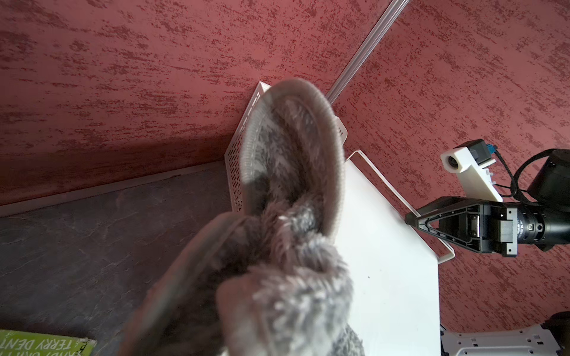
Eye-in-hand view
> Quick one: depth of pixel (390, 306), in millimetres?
191mm
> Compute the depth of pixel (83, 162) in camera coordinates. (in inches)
15.6in
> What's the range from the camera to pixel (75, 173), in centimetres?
40.2cm
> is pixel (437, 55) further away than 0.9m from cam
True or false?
False
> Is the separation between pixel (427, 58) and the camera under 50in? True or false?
True
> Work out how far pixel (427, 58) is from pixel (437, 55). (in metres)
0.024m
